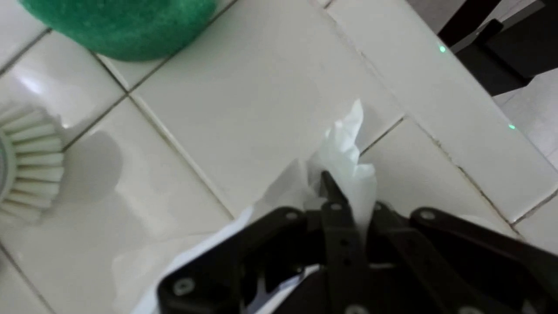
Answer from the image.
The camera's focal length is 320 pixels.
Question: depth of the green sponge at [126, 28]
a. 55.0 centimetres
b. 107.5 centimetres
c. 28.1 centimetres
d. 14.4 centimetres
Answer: d. 14.4 centimetres

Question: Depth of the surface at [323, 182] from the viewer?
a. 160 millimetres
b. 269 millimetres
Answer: a. 160 millimetres

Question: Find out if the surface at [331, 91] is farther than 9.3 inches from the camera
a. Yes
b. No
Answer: b. No

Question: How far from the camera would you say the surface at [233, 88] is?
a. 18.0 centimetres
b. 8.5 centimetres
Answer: a. 18.0 centimetres

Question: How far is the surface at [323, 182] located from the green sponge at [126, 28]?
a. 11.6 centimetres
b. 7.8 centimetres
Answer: a. 11.6 centimetres

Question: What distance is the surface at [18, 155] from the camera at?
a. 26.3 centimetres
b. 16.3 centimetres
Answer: b. 16.3 centimetres

